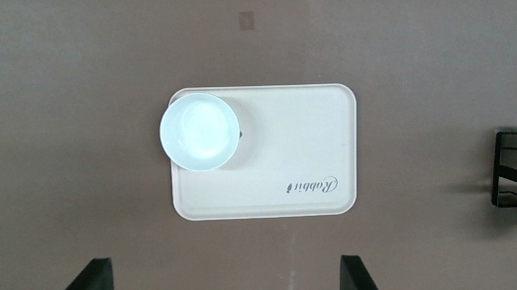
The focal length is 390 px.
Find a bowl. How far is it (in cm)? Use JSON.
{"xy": [200, 132], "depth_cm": 61.5}
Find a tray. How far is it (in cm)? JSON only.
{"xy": [290, 168], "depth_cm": 64.3}
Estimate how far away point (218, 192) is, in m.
0.643
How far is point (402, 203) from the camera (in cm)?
65.8
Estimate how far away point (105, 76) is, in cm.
61.8
